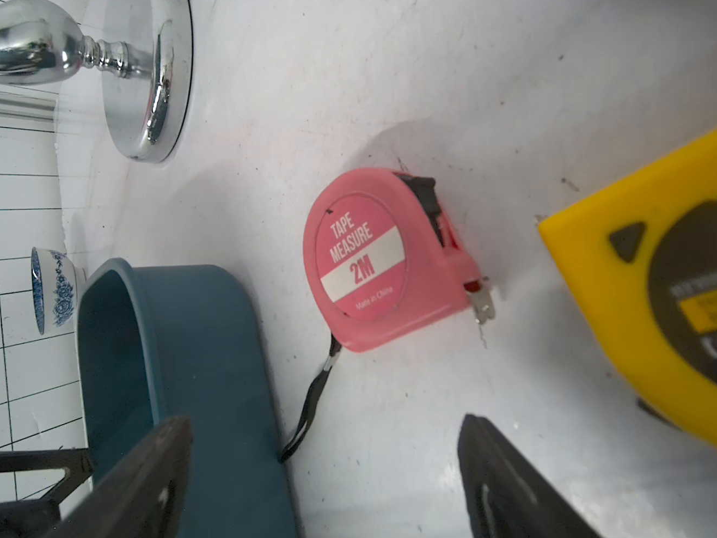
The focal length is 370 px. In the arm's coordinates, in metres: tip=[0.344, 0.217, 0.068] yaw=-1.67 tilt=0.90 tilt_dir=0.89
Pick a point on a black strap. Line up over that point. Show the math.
Black strap: pixel (318, 383)
Where the gripper would land: (435, 377)
Error right in the picture ≈ -0.058 m
Error up in the picture ≈ -0.019 m
Picture right, in the arm's axes = (cos(yaw), sin(yaw)) = (cos(-1.67), sin(-1.67)) = (-0.099, -0.995)
Picture up, in the arm's axes = (-sin(yaw), cos(yaw)) = (0.995, -0.099)
Move = error right × picture right + error up × picture up = -0.058 × (-0.099, -0.995) + (-0.019) × (0.995, -0.099) = (-0.013, 0.060) m
Goal = tip + move = (0.344, 0.217) + (-0.013, 0.060) = (0.331, 0.277) m
Length of the move = √((-0.013)² + 0.060²) = 0.061 m
Already lined up (within 0.02 m)? 0.061 ≥ 0.02, so no
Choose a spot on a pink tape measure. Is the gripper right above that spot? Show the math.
Pink tape measure: pixel (391, 270)
Where the gripper would land: (435, 377)
Error right in the picture ≈ -0.004 m
Error up in the picture ≈ 0.038 m
Picture right, in the arm's axes = (cos(yaw), sin(yaw)) = (cos(-1.67), sin(-1.67)) = (-0.099, -0.995)
Picture up, in the arm's axes = (-sin(yaw), cos(yaw)) = (0.995, -0.099)
Move = error right × picture right + error up × picture up = -0.004 × (-0.099, -0.995) + 0.038 × (0.995, -0.099) = (0.038, 0.000) m
Goal = tip + move = (0.344, 0.217) + (0.038, 0.000) = (0.382, 0.217) m
Length of the move = √(0.038² + 0.000²) = 0.038 m
Lined up (within 0.02 m)? 0.038 ≥ 0.02, so no
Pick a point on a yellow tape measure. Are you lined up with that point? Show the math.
Yellow tape measure: pixel (706, 258)
Where the gripper would land: (435, 377)
Error right in the picture ≈ 0.068 m
Error up in the picture ≈ 0.047 m
Picture right, in the arm's axes = (cos(yaw), sin(yaw)) = (cos(-1.67), sin(-1.67)) = (-0.099, -0.995)
Picture up, in the arm's axes = (-sin(yaw), cos(yaw)) = (0.995, -0.099)
Move = error right × picture right + error up × picture up = 0.068 × (-0.099, -0.995) + 0.047 × (0.995, -0.099) = (0.040, -0.072) m
Goal = tip + move = (0.344, 0.217) + (0.040, -0.072) = (0.384, 0.145) m
Length of the move = √(0.040² + (-0.072)²) = 0.082 m
Lined up (within 0.02 m)? 0.082 ≥ 0.02, so no
